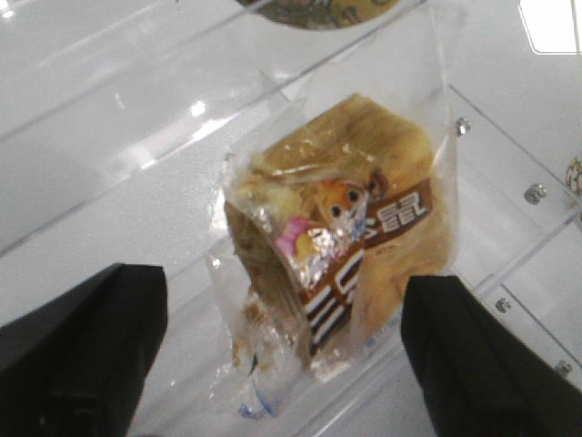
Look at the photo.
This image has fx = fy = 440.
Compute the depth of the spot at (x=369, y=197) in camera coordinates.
about 13.5 centimetres
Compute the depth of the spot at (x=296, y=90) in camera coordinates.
about 36.4 centimetres
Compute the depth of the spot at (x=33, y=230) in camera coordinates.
about 30.7 centimetres
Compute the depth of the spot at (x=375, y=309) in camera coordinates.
about 15.0 centimetres
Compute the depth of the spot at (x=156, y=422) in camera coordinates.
about 25.4 centimetres
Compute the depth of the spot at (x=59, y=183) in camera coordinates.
about 32.4 centimetres
